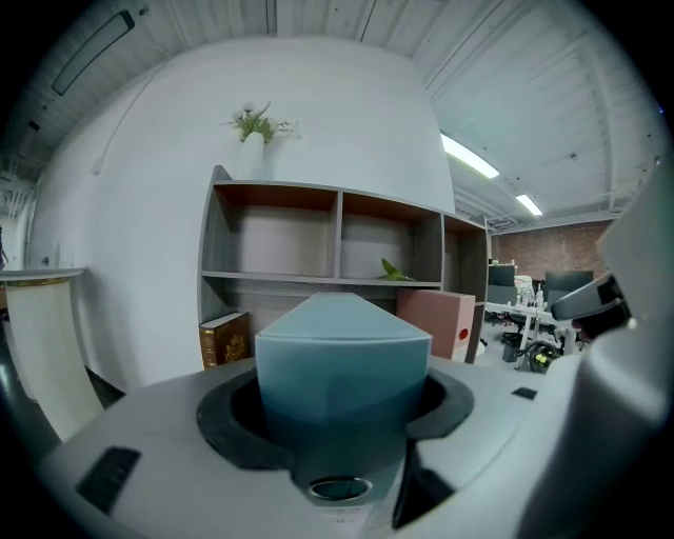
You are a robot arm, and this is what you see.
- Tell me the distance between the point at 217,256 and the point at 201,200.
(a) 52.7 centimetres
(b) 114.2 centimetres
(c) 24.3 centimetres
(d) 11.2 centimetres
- c
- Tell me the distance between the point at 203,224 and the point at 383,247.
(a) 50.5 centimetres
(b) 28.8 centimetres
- a
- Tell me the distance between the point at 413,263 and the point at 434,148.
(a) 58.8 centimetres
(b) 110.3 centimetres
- a
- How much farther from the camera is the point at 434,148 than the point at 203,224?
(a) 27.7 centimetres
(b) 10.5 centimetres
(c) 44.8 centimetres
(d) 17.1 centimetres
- a
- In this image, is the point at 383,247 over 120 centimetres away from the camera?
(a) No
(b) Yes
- a
